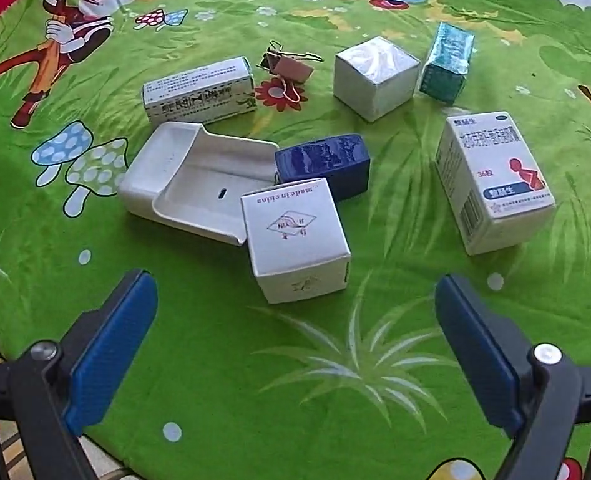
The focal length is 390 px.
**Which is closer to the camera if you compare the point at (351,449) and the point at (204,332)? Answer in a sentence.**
That's the point at (351,449).

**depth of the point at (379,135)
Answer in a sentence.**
The depth is 0.237 meters.

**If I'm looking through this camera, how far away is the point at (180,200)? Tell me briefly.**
Somewhere near 0.209 meters.

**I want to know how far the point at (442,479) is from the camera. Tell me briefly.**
Estimated at 0.144 meters.

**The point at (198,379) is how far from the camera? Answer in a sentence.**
I'd say 0.176 meters.

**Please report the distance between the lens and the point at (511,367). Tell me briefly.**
Estimated at 0.071 meters.

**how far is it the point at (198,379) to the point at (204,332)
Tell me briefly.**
About 0.025 meters.

